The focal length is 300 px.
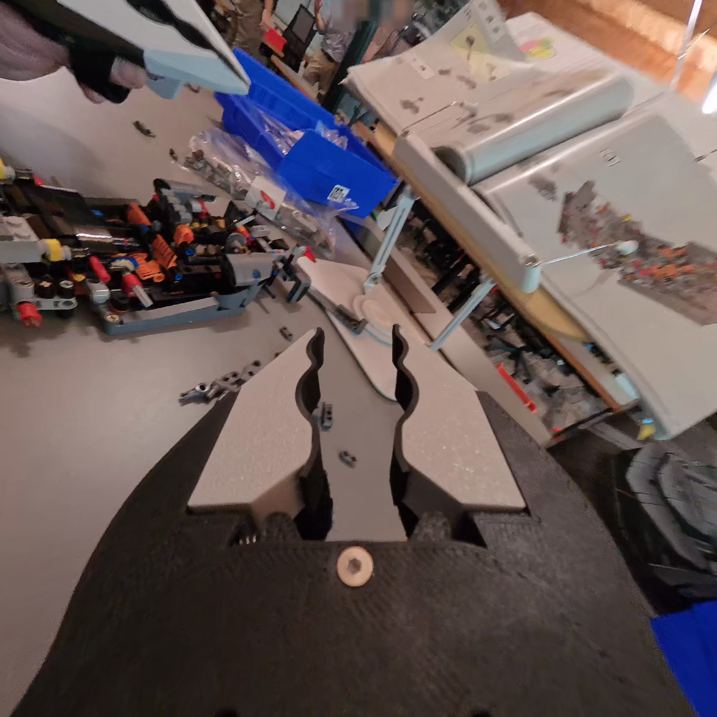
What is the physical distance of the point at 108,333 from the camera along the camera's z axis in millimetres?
185

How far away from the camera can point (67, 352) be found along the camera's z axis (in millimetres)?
167

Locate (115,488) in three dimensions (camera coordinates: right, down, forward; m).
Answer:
(-0.117, 0.062, 0.144)

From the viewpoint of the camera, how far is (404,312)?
1.625ft

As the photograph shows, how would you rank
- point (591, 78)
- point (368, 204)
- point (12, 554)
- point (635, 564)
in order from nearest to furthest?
point (12, 554), point (591, 78), point (635, 564), point (368, 204)

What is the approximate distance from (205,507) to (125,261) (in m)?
0.197

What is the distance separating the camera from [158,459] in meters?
0.162

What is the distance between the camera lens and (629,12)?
12.276ft

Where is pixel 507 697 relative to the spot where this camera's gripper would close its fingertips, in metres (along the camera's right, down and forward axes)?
(0.018, 0.057, -0.115)

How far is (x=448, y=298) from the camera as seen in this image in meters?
3.514

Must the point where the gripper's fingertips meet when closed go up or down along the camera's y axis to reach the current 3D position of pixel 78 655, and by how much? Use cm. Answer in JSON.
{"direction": "down", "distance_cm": 5.7}

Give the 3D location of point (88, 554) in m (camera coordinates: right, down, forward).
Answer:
(-0.113, 0.082, 0.126)

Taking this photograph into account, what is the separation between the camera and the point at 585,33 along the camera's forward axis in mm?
4318

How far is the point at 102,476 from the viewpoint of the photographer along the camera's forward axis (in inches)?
5.68

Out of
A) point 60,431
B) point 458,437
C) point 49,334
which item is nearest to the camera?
point 458,437

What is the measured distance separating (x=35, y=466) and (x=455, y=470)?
17.8 cm

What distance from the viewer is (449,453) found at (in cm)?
7.3

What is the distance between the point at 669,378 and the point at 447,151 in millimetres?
255

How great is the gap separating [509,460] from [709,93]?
180.64 inches

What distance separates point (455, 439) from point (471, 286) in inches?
81.20

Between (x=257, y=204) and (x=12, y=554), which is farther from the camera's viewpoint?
(x=257, y=204)

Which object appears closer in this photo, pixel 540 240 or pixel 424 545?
pixel 424 545

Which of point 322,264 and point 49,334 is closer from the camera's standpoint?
point 49,334

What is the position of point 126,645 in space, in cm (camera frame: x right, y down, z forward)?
(-3.2, 3.9, 4.1)

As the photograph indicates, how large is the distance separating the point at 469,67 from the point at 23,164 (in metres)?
0.454

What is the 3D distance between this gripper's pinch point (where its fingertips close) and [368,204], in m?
0.591

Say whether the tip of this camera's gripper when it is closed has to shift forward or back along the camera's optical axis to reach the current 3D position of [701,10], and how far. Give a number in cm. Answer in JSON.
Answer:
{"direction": "forward", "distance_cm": 269.6}
